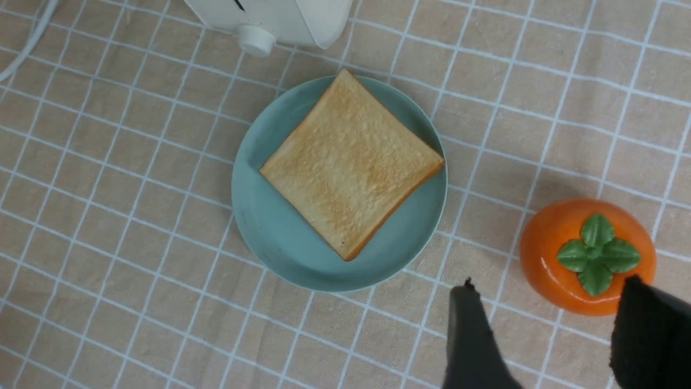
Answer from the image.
Could you estimate how far the plate at (259, 226) is from the camera? Measure in centimetres.

43.2 cm

Could you estimate how far the persimmon at (586, 254) is from the camera? Measure in centimetres.

33.3 cm

Could you estimate how far the surface at (344, 90) is from the camera? Measure in centimetres.

39.8 cm

Could you estimate how far the surface at (444, 37) is from the camera? Measure in centimetres.

43.3 cm

